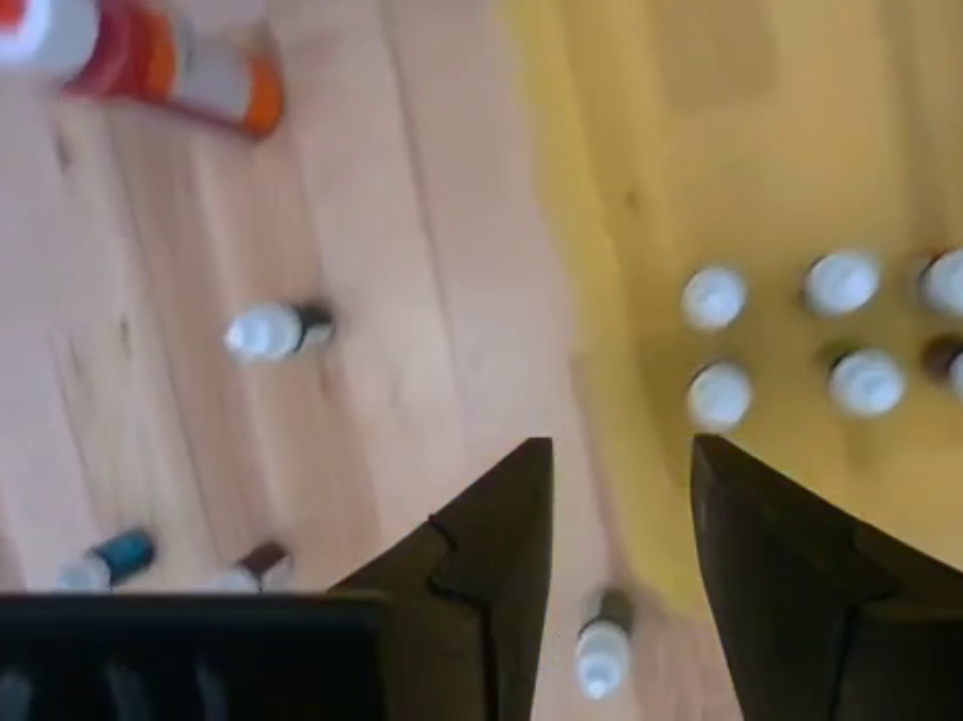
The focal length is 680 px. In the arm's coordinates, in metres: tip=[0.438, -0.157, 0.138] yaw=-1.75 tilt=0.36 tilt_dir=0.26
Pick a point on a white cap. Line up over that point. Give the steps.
White cap: at (868, 386)
Spot straight below the gripper: (655, 397)
Gap right in the image ≈ 0.062 m
Gap up in the image ≈ 0.007 m
Image right, in the arm's axes = (cos(yaw), sin(yaw)) = (cos(-1.75), sin(-1.75)) = (-0.178, -0.984)
Image up, in the arm's axes = (-sin(yaw), cos(yaw)) = (0.984, -0.178)
Move = gap right * image right + gap up * image up = 0.062 * (-0.178, -0.984) + 0.007 * (0.984, -0.178) = (-0.004, -0.062) m
Goal = tip + move = (0.438, -0.157) + (-0.004, -0.062) = (0.434, -0.219) m
Distance to move = sqrt((-0.004)^2 + (-0.062)^2) = 0.062 m
Lined up to begin with (within 0.02 m)? 0.062 >= 0.02, so no
